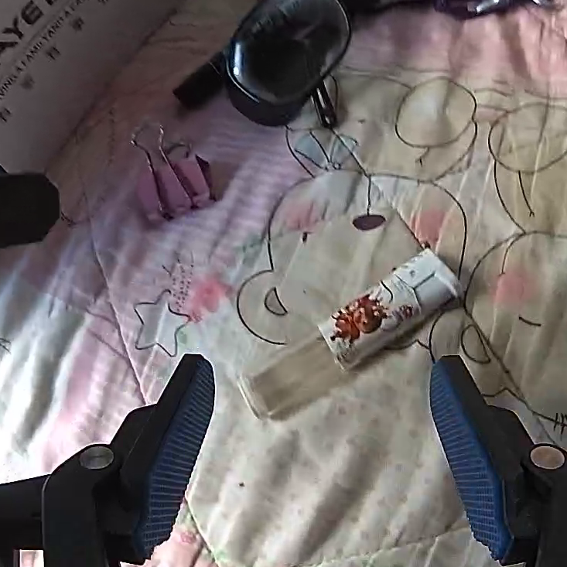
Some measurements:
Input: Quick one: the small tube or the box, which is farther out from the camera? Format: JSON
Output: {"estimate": "box"}
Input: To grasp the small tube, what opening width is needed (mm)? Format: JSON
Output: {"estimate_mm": 20}
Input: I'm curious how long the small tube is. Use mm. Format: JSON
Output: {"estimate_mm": 47}
